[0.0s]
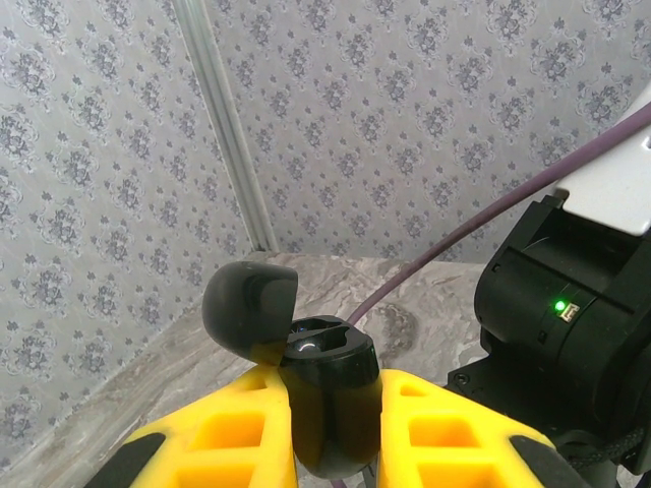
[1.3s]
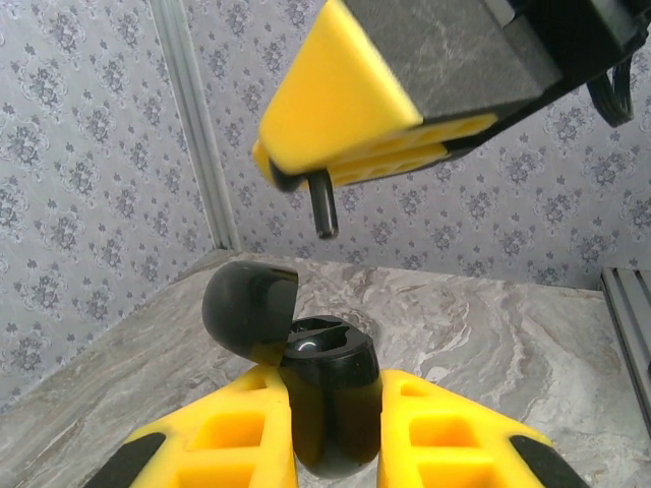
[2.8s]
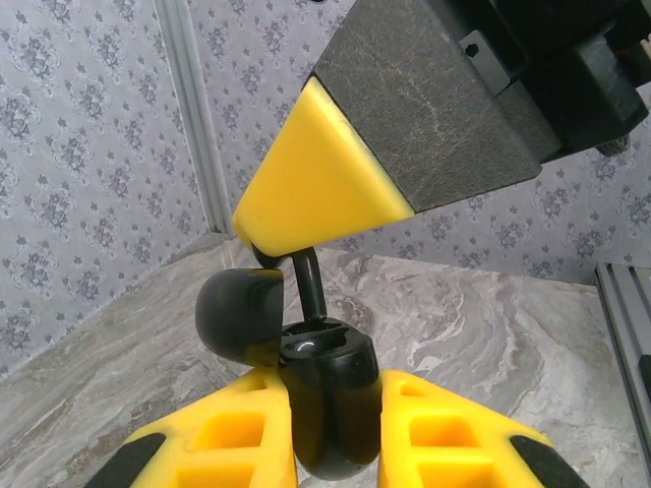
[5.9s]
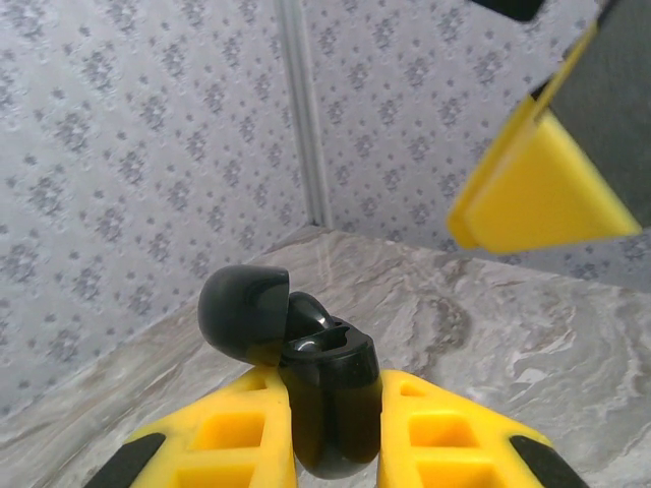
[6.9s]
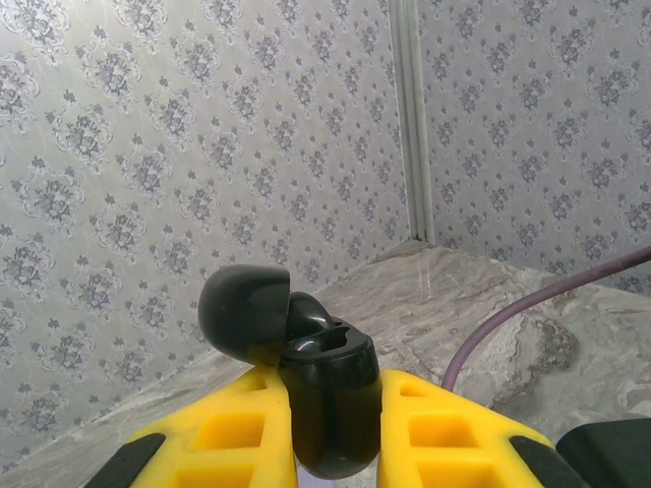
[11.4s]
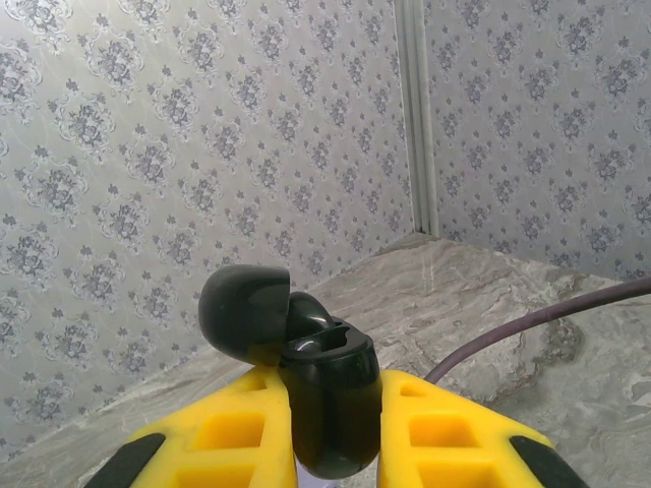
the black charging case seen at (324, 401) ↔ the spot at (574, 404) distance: 0.46 metres
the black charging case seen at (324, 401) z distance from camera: 0.07 metres
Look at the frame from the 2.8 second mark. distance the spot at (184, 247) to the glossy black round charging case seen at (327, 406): 0.81 metres
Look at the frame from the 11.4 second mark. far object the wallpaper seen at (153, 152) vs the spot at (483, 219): The spot at (483, 219)
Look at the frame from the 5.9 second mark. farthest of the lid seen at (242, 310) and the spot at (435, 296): The spot at (435, 296)
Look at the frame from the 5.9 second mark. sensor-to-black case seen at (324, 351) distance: 0.08 metres
